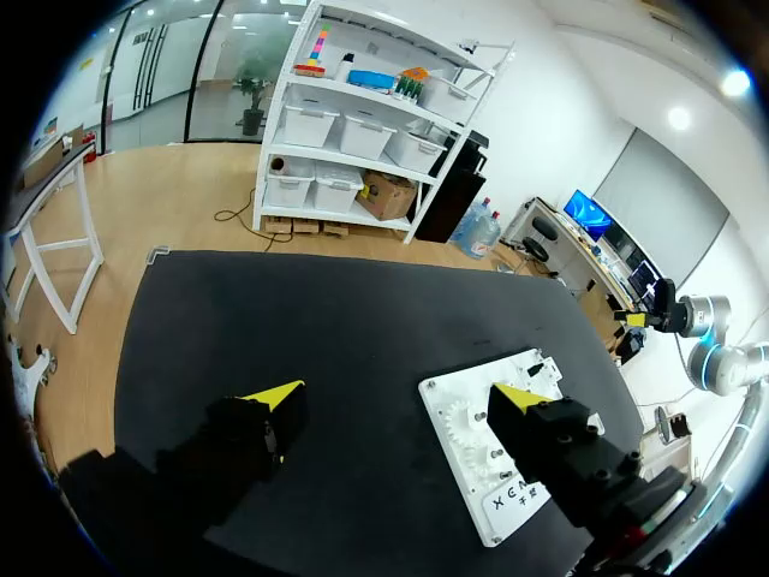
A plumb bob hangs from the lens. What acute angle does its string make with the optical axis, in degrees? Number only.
49

